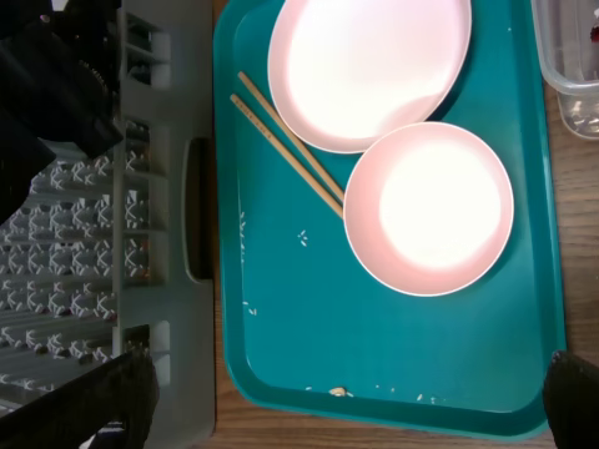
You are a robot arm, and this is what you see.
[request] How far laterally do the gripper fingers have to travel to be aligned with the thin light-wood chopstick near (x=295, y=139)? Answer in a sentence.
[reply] The TCP must translate sideways to align with the thin light-wood chopstick near (x=295, y=139), by 5.3cm to the left.
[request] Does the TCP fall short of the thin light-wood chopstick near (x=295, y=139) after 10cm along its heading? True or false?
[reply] true
